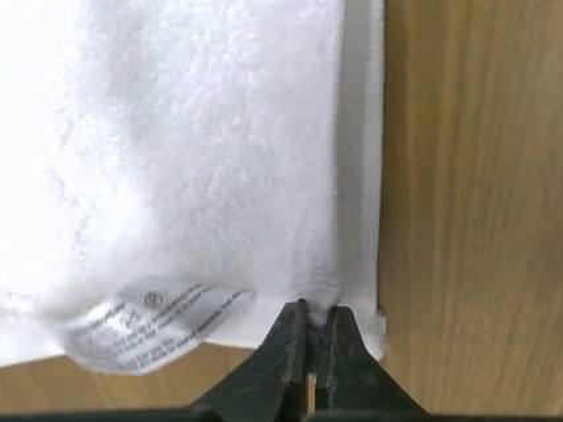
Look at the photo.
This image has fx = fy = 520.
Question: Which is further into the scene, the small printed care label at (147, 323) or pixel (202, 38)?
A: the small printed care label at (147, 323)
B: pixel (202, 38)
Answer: A

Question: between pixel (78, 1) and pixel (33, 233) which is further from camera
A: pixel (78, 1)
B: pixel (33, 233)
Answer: B

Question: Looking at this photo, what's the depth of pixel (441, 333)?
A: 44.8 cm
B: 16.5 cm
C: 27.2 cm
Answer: B

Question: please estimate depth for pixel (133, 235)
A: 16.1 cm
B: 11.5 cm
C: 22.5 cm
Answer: A

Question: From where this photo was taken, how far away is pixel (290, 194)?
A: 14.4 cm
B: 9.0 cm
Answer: A

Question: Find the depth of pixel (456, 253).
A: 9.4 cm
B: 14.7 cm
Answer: B

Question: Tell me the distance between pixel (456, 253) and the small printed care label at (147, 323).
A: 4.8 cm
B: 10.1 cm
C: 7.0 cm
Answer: B

